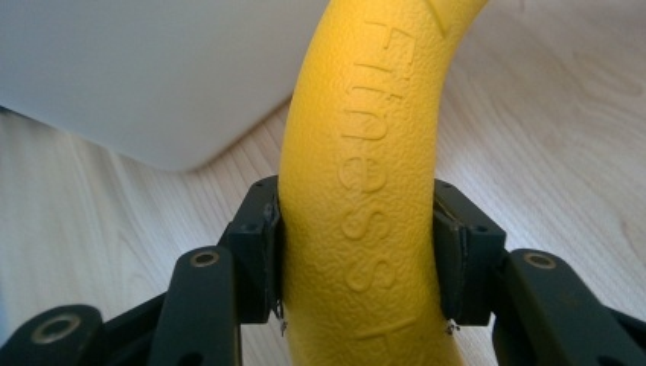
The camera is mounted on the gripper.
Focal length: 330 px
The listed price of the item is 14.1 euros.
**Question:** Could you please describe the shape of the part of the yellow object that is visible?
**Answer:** It is a thick, curved, tube-like shape.

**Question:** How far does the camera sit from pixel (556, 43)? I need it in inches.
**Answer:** Looks like 7.0 in.

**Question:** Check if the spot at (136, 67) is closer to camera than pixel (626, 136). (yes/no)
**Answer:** Yes.

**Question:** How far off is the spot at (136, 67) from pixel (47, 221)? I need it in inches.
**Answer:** 7.0 in or so.

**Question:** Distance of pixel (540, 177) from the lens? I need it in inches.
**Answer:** 6.4 in.

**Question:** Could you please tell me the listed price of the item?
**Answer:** 14.1 euros

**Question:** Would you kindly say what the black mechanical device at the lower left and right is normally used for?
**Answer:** It is normally used for gripping and holding objects.

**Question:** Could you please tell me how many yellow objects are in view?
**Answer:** One

